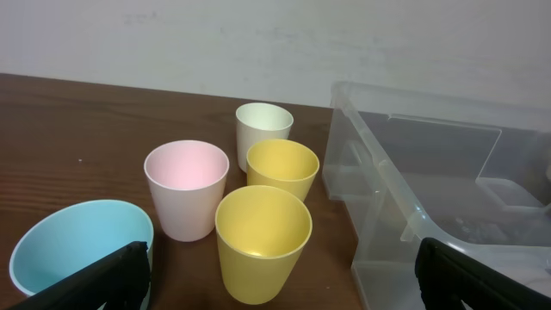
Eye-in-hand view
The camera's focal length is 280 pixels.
If the blue cup at 90,228 slid into the white cup at 264,120, which way would the white cup at 264,120 get knocked from the camera's view, right or left?
Right
Which way would a fan aimed from the blue cup at 90,228 at the white cup at 264,120 push the air, right or left as seen by the camera?
Right
A card covers exactly one half of the image, right or left. Which half must it be if the part of the container at 436,163 is hidden?
Right
Cropping away the lower part of the picture bit by bit, which of the white cup at 264,120 or the blue cup at 90,228 is the last to remain?
The white cup
If you cropped rows off the top of the photo one at a time, which of the blue cup at 90,228 or the white cup at 264,120 would disappear first?
The white cup
If the left and right halves of the photo were swapped, would the pink cup at 186,166 end up in the right half?
Yes
